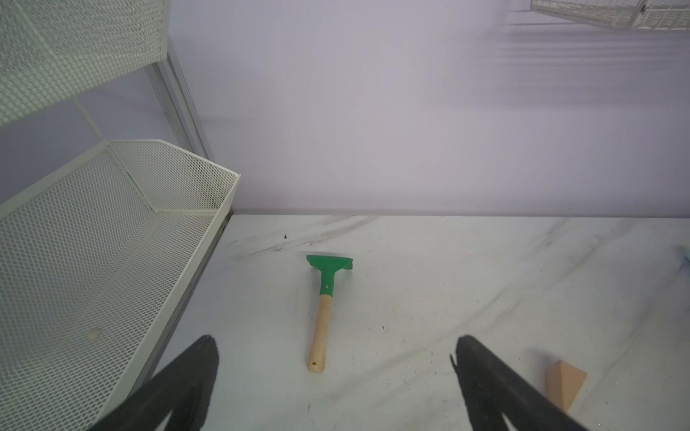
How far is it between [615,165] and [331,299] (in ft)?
1.869

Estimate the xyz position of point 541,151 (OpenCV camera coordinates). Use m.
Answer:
(0.369, -0.104, 0.440)

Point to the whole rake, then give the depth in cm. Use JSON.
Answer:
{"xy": [324, 298], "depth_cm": 33.8}

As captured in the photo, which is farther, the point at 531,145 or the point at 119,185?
the point at 531,145

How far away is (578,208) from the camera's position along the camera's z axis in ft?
1.667

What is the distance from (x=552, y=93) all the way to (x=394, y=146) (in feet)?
0.821

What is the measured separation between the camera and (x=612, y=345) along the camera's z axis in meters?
0.315

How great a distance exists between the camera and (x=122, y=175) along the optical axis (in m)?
0.272

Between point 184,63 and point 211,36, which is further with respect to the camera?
point 184,63

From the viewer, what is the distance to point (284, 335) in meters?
0.336

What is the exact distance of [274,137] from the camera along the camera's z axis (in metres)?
0.448

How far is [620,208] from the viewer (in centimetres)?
50.2

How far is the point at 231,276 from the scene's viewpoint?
0.405 m

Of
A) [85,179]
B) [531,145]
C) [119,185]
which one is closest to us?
[85,179]

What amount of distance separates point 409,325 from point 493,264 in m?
0.188

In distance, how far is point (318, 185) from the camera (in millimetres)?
507

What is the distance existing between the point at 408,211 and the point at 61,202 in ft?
1.683

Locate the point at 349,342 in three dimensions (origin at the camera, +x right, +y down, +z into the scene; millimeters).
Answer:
(13, 165, 326)
